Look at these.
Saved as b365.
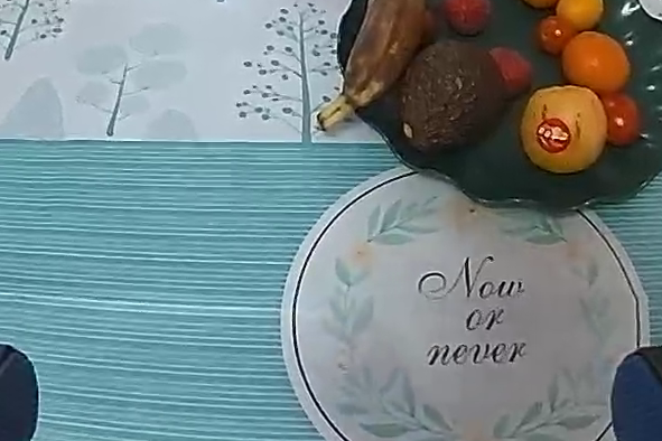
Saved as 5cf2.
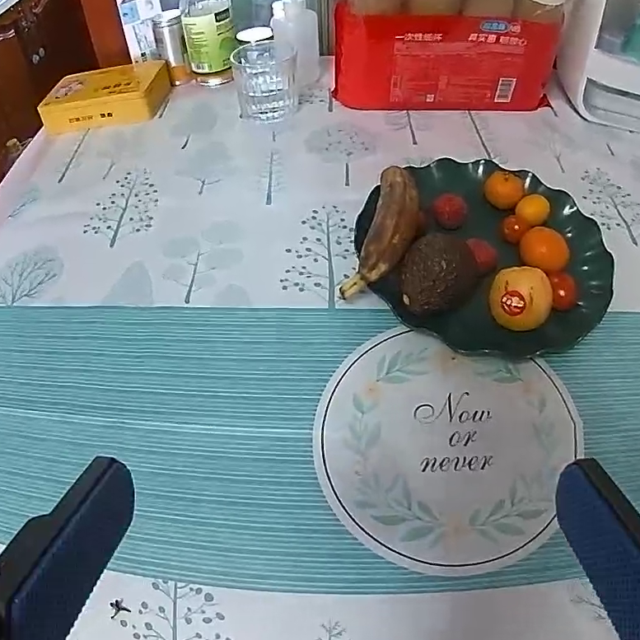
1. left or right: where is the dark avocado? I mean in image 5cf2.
right
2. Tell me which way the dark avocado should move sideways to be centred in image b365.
left
